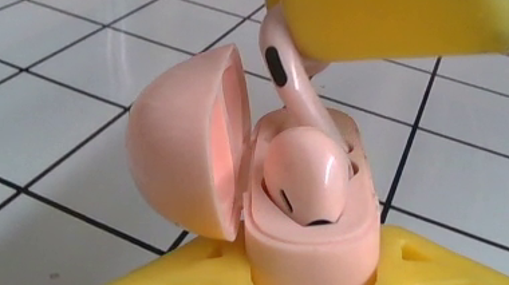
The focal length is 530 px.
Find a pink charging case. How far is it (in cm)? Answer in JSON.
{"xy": [197, 153], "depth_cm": 6.9}
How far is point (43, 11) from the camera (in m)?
0.513
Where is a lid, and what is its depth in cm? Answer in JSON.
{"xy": [188, 126], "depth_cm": 7.1}
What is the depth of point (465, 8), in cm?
8.3
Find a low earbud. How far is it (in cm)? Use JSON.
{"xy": [307, 166], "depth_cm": 7.4}
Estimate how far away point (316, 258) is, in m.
0.069
